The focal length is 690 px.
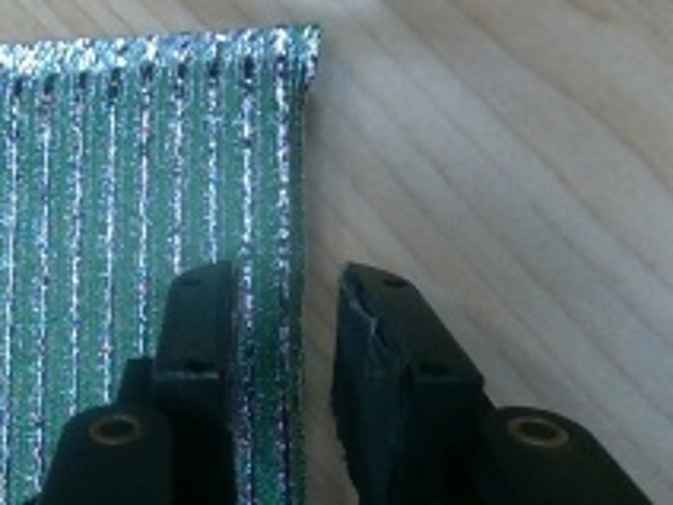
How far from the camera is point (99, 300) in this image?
0.116m

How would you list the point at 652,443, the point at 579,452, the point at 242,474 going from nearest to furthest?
the point at 579,452
the point at 242,474
the point at 652,443

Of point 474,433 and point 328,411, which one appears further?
point 328,411

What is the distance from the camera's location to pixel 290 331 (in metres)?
0.113

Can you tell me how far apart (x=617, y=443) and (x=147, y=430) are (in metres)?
0.094

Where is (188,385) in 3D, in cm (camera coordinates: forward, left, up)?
(7.2, 1.6, -1.4)

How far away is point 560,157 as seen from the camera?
140mm

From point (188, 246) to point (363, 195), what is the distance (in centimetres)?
3.7

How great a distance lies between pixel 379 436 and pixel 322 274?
0.151 feet

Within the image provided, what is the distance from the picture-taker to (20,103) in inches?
4.88

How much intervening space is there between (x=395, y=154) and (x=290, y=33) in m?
0.031

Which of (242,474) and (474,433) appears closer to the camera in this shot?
(474,433)

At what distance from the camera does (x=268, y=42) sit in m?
0.133

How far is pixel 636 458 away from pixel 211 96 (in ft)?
0.326

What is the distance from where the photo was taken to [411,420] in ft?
0.243

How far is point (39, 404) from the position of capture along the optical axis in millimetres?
111

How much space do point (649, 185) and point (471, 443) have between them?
0.276 ft

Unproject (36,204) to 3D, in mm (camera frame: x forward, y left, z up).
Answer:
(120, 55, 9)

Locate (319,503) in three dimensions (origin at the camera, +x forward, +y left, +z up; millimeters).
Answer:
(124, 3, -46)

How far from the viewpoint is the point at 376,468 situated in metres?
0.081

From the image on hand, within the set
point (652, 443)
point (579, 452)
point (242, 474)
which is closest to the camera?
point (579, 452)

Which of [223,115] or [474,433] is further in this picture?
[223,115]

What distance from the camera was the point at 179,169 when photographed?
0.399ft
